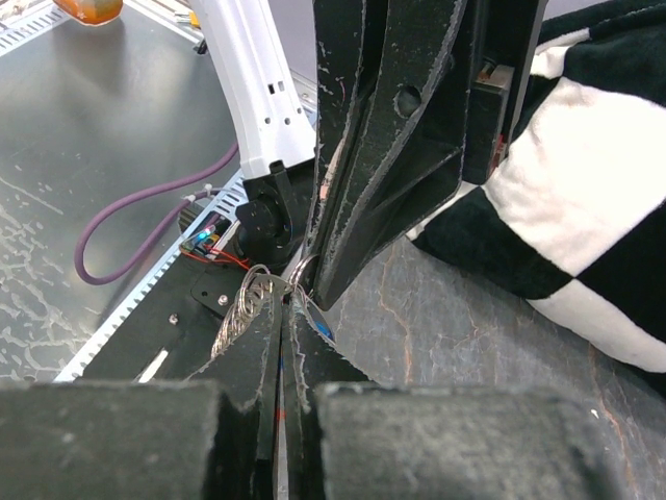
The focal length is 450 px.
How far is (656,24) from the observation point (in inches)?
16.83

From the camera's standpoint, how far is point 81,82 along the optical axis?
0.549m

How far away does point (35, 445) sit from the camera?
2.8cm

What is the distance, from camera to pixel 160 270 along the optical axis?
45.6cm

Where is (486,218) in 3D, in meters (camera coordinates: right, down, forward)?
(0.167, -0.035, 0.512)

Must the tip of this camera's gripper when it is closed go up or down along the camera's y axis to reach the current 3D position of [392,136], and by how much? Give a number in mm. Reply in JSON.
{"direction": "up", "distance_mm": 53}

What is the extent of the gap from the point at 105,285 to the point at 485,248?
407 mm

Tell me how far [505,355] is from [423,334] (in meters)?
0.106

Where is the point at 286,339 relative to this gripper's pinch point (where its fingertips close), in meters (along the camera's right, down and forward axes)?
(0.006, 0.003, -0.045)

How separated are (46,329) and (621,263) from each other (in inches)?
21.48

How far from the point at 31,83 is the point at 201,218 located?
0.282 metres

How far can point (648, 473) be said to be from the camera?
53.1 centimetres

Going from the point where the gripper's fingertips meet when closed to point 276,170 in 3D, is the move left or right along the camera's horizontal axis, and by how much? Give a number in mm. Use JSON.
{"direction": "left", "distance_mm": 31}

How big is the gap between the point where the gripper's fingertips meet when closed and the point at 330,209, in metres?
0.037

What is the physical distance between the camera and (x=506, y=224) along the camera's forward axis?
19.55 inches

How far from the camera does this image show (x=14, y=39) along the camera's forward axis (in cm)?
54.8

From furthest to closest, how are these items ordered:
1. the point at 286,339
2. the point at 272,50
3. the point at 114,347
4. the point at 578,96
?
the point at 578,96
the point at 114,347
the point at 272,50
the point at 286,339

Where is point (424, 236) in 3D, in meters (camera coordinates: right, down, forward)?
(0.112, -0.016, 0.579)

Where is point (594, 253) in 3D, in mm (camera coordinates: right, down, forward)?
(253, 4, 463)

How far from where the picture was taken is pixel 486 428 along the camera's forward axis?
3.2 centimetres

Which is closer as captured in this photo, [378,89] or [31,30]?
[378,89]

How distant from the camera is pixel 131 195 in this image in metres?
0.482

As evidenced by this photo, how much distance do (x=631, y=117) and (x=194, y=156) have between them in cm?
45.5

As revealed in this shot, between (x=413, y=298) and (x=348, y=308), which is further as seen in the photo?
(x=413, y=298)

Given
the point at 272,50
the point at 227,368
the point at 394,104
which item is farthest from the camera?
the point at 272,50

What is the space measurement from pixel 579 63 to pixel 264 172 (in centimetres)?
31.8

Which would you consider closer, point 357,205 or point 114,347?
point 357,205
